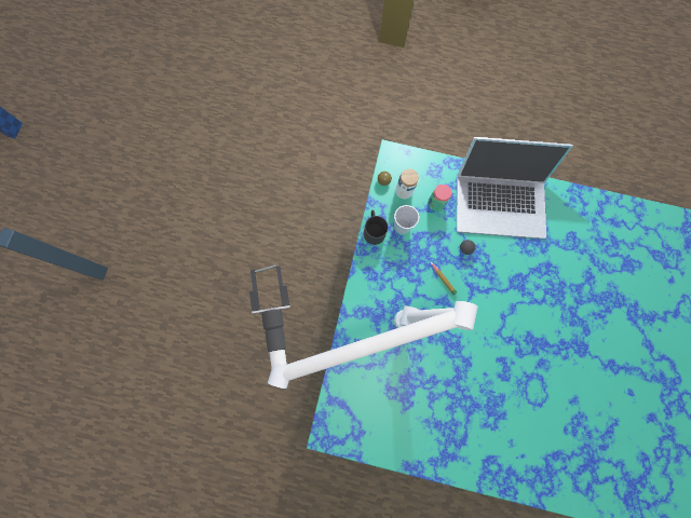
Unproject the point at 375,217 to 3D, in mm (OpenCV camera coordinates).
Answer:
(109, -153, 1494)

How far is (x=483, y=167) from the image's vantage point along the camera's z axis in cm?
155.4

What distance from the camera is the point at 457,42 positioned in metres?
2.514

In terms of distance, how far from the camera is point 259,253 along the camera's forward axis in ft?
7.119

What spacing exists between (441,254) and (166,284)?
1.426 metres

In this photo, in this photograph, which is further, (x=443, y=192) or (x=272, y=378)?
(x=443, y=192)

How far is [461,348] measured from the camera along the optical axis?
4.801 feet

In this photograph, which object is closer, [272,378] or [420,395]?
[272,378]

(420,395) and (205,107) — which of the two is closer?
(420,395)

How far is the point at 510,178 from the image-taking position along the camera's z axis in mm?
1599

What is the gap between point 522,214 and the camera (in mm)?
1578

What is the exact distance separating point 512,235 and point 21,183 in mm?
2543

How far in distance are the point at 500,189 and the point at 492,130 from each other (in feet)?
3.093

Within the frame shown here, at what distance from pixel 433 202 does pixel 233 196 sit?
3.924 feet

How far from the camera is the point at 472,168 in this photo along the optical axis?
1.563 metres

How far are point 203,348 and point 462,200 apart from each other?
143.1 cm

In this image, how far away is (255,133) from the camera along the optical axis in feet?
7.676

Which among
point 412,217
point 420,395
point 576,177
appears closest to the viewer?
point 420,395

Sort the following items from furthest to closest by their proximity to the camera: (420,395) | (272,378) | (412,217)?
(412,217)
(420,395)
(272,378)

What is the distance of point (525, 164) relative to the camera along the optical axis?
152.2 centimetres

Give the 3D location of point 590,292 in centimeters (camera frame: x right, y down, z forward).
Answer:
(91.6, 12.7, 152.0)

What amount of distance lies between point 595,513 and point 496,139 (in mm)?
1296

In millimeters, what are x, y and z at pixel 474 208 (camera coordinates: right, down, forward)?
(502, -195, 1579)
